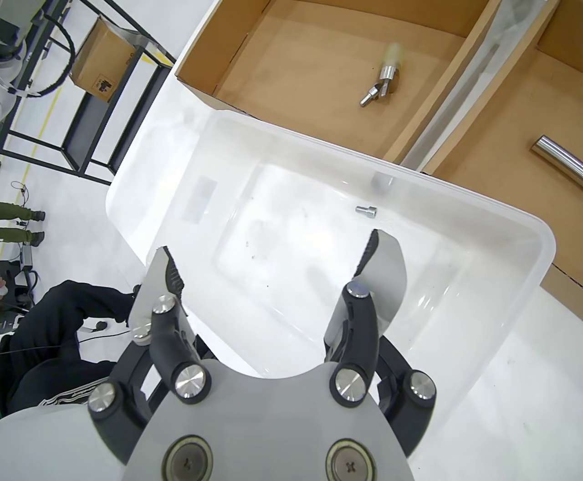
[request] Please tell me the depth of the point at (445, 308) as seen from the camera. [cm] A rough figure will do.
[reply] 21
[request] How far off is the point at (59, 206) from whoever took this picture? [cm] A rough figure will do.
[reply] 193
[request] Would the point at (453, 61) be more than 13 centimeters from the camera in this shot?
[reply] yes
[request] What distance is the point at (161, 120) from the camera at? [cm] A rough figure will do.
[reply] 40
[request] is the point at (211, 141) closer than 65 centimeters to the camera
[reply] yes
